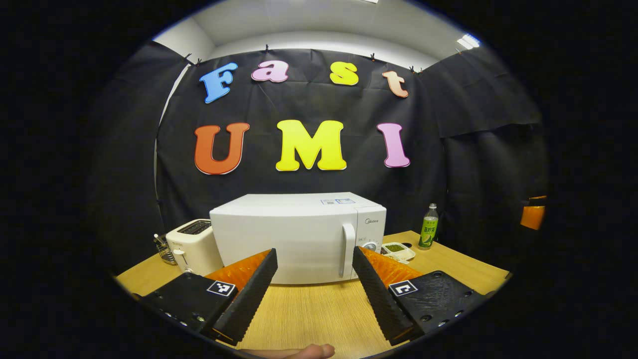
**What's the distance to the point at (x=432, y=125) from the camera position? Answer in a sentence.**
The distance from the camera to the point at (x=432, y=125) comes out to 77.4 cm.

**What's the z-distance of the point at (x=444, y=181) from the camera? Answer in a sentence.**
From the lens, the point at (x=444, y=181) is about 79.5 cm away.

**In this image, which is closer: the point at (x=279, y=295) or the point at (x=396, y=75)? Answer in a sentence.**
Weighing the point at (x=279, y=295) against the point at (x=396, y=75) for camera distance, the nearer is the point at (x=279, y=295).

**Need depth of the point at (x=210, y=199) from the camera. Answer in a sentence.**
Along the camera's viewing axis, the point at (x=210, y=199) is 63.1 cm out.

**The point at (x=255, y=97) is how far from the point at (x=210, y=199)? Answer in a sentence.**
The straight-line distance between the point at (x=210, y=199) and the point at (x=255, y=97) is 62.1 cm.

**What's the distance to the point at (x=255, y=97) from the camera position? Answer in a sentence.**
Seen from the camera, the point at (x=255, y=97) lies at a depth of 67.5 cm.

